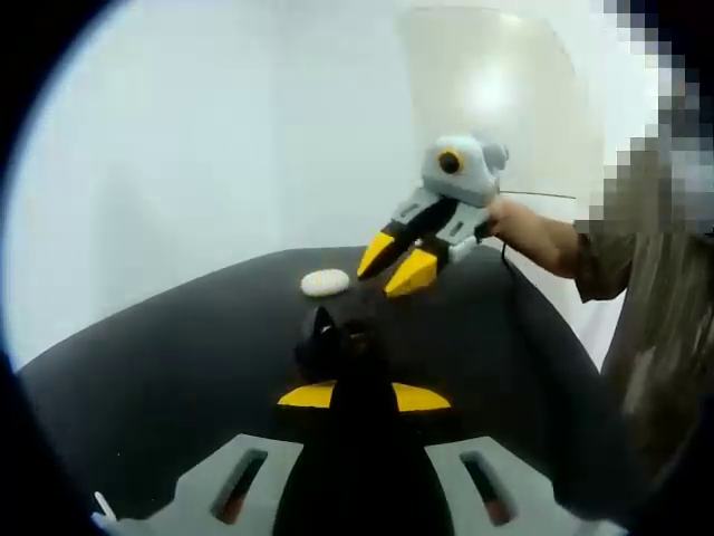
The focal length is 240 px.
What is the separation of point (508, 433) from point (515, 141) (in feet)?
2.19

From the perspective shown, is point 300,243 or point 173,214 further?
point 300,243

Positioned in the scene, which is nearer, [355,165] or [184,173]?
[184,173]

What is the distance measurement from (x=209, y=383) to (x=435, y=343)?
0.572 feet

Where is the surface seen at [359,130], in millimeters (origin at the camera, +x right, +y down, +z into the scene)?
(-11, -420, 600)

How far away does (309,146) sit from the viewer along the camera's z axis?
2.181 ft

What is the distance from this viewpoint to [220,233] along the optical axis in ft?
1.86

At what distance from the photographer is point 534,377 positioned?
10.9cm

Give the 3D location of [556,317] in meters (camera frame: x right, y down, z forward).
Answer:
(0.186, 0.042, 0.169)

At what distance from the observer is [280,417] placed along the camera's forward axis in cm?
7.0

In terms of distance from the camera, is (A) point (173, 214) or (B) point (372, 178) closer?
(A) point (173, 214)

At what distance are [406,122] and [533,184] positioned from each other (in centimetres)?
39.0

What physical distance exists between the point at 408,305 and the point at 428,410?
0.576ft

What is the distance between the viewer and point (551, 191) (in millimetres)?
463

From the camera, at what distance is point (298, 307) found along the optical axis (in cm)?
26.7

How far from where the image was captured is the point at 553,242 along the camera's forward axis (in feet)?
0.76

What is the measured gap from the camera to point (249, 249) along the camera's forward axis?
2.185 ft
